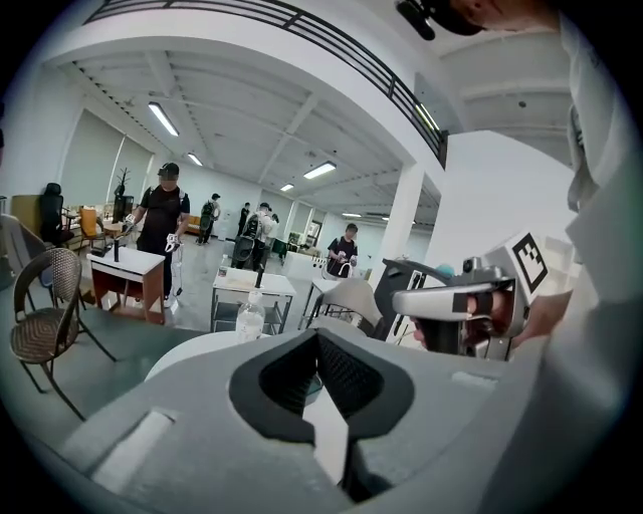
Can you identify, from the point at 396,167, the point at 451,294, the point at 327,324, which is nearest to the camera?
the point at 451,294

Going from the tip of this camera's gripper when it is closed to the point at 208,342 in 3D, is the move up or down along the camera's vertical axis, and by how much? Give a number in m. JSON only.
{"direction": "down", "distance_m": 0.209}

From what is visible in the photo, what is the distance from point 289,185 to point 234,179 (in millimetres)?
2186

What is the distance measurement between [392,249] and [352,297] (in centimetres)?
95.1

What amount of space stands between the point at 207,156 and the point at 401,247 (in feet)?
18.91

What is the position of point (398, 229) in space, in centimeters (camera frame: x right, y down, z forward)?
(101.6, -31.2, 177.6)

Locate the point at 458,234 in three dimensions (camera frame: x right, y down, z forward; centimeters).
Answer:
(207.7, -28.9, 175.9)

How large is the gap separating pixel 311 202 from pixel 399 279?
15.021ft

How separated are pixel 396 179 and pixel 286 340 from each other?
3182mm

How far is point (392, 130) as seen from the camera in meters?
1.33

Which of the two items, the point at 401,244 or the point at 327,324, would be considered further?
the point at 401,244

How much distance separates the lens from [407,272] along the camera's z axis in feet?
3.77

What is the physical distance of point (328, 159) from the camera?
2834 mm

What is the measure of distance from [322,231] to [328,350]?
5.12m

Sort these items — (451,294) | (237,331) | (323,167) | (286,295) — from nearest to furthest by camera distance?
(451,294)
(237,331)
(286,295)
(323,167)

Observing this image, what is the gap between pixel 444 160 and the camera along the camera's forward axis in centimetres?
207.8

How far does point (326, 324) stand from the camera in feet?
3.49

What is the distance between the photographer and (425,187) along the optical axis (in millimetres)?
2152

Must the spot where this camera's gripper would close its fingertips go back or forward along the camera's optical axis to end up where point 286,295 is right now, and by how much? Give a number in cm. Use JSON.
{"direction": "forward", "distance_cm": 120.8}

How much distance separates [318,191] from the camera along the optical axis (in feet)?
15.12

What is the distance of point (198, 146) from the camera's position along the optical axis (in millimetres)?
3017

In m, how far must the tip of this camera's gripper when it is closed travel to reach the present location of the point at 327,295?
1.10

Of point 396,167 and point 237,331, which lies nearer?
point 237,331

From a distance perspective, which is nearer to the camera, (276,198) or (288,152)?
(288,152)

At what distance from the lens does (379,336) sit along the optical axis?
2.985 feet

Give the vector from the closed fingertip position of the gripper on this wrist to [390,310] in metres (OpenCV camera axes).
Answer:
(0.600, 0.426, 1.051)

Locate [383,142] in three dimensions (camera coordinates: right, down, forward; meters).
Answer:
(0.798, -1.373, 1.523)
